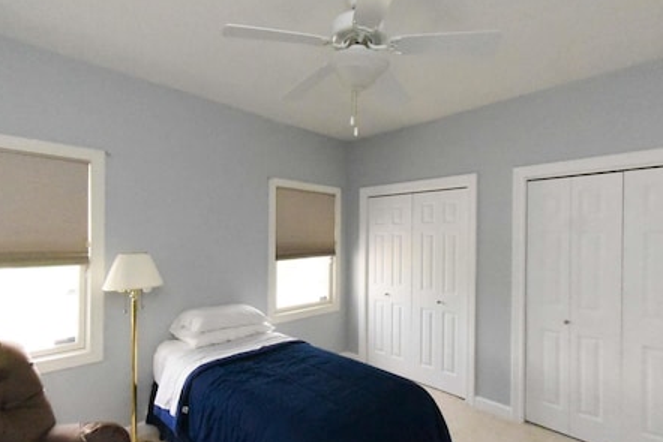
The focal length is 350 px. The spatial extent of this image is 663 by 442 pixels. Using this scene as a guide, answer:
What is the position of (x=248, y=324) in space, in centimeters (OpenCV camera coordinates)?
(-69, 86, 286)

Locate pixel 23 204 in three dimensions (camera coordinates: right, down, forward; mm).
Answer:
(-1899, -97, 2135)

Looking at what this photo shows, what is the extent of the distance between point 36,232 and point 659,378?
4122 mm

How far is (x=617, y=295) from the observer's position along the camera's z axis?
2482mm

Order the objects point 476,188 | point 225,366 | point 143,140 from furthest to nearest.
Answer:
point 476,188, point 143,140, point 225,366

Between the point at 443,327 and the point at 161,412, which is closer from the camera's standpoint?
the point at 161,412

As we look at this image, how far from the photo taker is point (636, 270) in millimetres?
2415

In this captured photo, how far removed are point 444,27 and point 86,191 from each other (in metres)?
2.49

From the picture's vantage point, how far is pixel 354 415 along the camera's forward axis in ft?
5.63

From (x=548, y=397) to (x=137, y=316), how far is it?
3.21m

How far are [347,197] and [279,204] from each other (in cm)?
99

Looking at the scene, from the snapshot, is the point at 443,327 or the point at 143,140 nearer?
the point at 143,140

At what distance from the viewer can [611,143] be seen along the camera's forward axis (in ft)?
8.29

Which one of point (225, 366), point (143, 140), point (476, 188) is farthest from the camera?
point (476, 188)

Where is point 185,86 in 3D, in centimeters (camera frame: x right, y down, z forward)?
(-115, -105, 277)

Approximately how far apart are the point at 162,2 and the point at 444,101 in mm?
2213

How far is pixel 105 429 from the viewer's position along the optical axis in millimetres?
1602

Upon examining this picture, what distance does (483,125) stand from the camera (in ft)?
10.4

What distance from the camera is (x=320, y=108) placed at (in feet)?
10.5

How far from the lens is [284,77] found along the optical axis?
2.59 m

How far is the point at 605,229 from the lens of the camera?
8.35 ft

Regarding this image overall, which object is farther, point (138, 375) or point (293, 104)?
point (293, 104)

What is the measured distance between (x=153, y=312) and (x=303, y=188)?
1863 mm
